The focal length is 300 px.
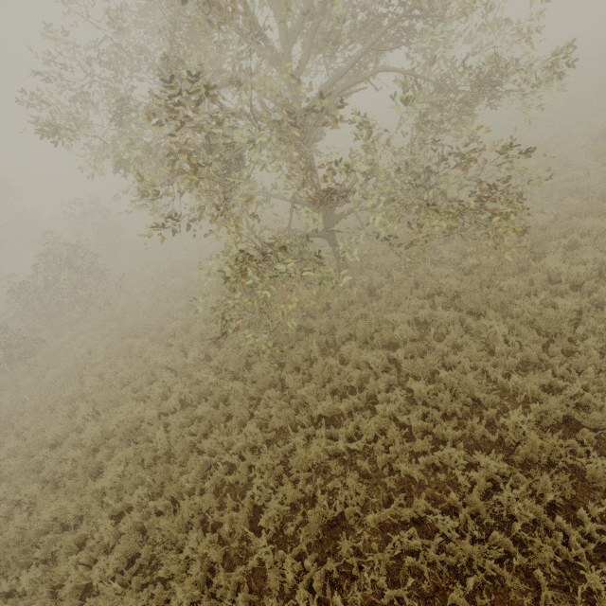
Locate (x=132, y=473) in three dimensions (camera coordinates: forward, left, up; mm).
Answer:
(7496, 4228, -4228)

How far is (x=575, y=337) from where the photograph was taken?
6.81m

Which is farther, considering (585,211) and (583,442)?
(585,211)

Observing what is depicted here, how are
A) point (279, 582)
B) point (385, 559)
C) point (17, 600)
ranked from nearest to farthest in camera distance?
1. point (385, 559)
2. point (279, 582)
3. point (17, 600)

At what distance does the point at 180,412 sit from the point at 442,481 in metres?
6.69

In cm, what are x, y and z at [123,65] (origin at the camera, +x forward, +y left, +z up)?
(805, 477, 631)

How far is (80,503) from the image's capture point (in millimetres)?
6965

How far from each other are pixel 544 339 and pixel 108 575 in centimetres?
1021

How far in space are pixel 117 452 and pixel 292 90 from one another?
34.4 ft

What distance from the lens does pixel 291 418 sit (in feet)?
23.5

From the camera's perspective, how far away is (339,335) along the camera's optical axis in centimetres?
927

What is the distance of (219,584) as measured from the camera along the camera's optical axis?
5.24 metres

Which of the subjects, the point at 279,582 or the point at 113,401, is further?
the point at 113,401

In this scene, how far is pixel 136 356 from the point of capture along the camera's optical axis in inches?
446

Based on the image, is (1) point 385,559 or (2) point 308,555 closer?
(1) point 385,559

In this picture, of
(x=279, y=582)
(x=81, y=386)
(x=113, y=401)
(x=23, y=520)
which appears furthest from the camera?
(x=81, y=386)

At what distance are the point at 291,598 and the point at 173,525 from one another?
2581 millimetres

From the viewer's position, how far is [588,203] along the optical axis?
1035cm

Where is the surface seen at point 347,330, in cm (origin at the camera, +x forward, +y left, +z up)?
(851, -126, -78)

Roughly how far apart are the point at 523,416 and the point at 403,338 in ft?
10.6

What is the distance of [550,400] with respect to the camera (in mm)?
5723

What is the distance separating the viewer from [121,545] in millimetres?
5867
